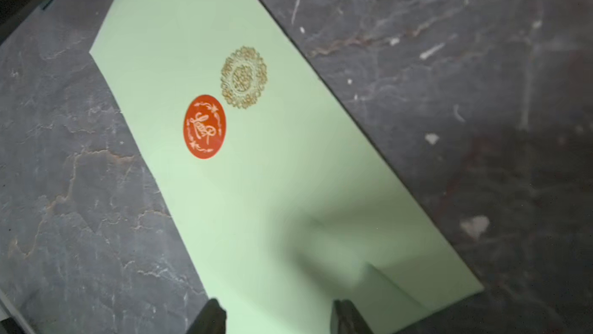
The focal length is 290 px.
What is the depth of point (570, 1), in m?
0.074
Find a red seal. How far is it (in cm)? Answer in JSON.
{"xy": [204, 127], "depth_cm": 14.6}
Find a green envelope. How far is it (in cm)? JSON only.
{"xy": [286, 193], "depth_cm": 12.0}
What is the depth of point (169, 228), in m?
0.162
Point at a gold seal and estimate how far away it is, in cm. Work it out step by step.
Pixel: (244, 78)
Edge pixels: (229, 104), (256, 50)
Apparent size = sqrt((256 - 229)^2 + (104 - 50)^2) = 60 px
True size: about 2.6 cm
Depth = focal length * true size / apparent size = 290 * 2.6 / 60 = 12.6 cm
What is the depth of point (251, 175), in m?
0.130
